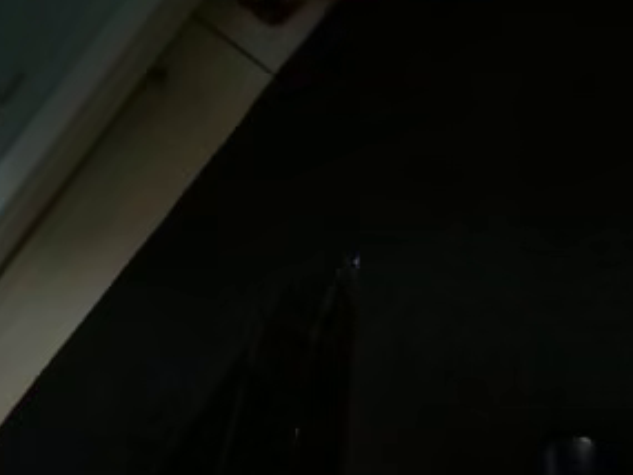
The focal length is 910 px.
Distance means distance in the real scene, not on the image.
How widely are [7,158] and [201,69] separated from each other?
150 millimetres

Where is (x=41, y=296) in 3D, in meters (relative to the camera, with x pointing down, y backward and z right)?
(0.041, -0.690, -0.198)

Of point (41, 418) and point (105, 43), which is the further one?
point (41, 418)

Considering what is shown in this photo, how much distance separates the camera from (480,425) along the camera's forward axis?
633mm

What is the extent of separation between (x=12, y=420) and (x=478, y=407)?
336 millimetres

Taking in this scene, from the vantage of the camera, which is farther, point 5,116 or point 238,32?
point 238,32

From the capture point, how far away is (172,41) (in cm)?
68.3

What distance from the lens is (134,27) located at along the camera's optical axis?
0.609 meters

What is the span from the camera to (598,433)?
61.8 centimetres

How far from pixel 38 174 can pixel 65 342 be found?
0.433 ft

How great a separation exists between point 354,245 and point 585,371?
188 millimetres

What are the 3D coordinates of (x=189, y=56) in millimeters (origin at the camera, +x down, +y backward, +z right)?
(-136, -680, -93)

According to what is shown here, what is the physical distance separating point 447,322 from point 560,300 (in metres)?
0.083

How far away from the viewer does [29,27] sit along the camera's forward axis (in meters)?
0.547

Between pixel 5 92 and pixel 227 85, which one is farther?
pixel 227 85

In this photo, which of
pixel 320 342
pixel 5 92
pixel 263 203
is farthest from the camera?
pixel 263 203

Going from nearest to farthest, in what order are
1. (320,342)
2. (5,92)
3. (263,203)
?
1. (320,342)
2. (5,92)
3. (263,203)

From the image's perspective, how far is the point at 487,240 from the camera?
2.100 ft

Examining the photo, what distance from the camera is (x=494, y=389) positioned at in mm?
633

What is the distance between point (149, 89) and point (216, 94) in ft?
0.164

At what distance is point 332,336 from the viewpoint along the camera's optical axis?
3.68 inches

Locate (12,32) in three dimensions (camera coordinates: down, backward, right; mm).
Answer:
(-119, -536, -173)

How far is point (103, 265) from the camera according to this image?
2.247ft
